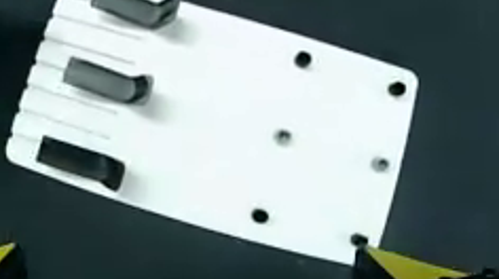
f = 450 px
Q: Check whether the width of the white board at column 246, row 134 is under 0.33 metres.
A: Yep.
